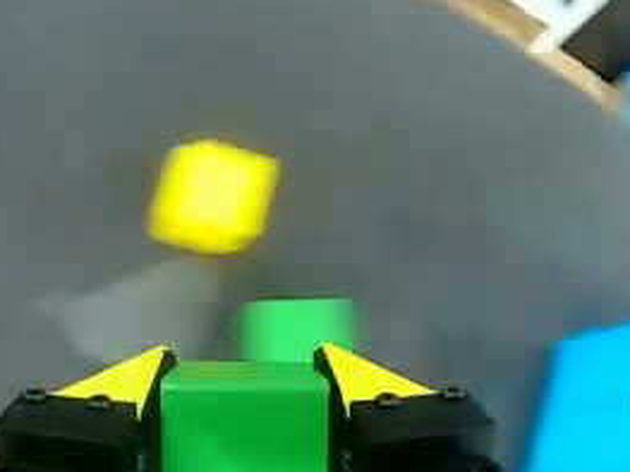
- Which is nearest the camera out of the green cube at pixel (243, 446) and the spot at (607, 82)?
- the green cube at pixel (243, 446)
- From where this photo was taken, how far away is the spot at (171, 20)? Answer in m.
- 0.224 metres
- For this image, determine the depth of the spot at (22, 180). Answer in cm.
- 18.3 centimetres
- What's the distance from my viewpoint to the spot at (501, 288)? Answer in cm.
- 24.2 centimetres
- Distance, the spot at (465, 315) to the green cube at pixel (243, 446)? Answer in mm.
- 162 millimetres
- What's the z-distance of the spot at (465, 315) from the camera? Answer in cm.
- 23.1 centimetres
